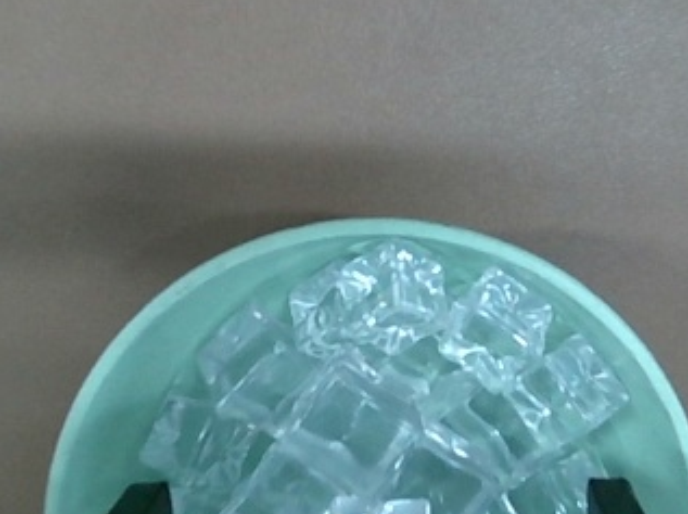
Question: Is the ice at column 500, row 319 narrow enough to fit between the fingers when they open to 0.9 centimeters?
Answer: no

Question: Tell me which way the ice should move sideways to be centred in the frame.
Answer: left

